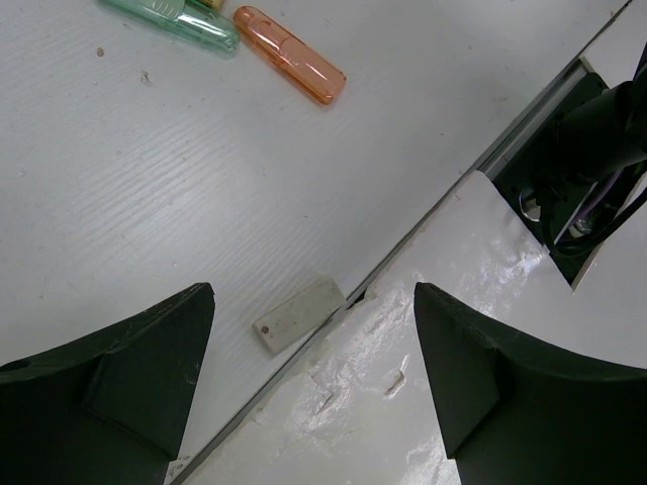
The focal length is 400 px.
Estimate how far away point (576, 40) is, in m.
0.401
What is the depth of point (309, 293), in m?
0.236
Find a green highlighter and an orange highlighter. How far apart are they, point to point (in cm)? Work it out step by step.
Green highlighter: pixel (192, 19), depth ≈ 24.0 cm
Orange highlighter: pixel (293, 58), depth ≈ 26.1 cm
Gap in the image plane ≈ 6.2 cm
Depth gap = 26.1 − 24.0 = 2.1 cm
Total distance = √(gap in the image plane² + depth gap²) = √(6.2² + 2.1²) = 6.5 cm
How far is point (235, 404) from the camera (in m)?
0.217
